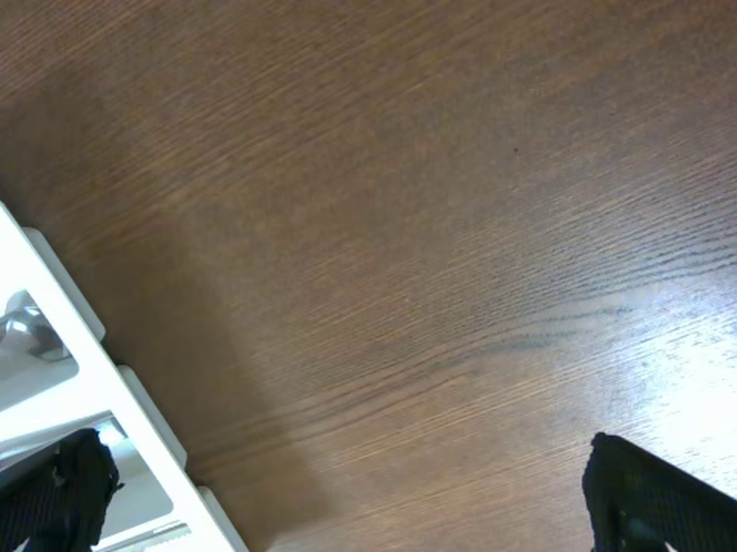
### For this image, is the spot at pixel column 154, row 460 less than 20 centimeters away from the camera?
no

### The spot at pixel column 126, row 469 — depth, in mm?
361 millimeters

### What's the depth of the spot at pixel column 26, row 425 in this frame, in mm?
350 millimeters

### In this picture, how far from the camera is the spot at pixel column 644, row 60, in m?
0.259 meters

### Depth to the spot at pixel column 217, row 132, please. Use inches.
11.4 inches

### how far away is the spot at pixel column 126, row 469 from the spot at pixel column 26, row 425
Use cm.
7.9 centimeters

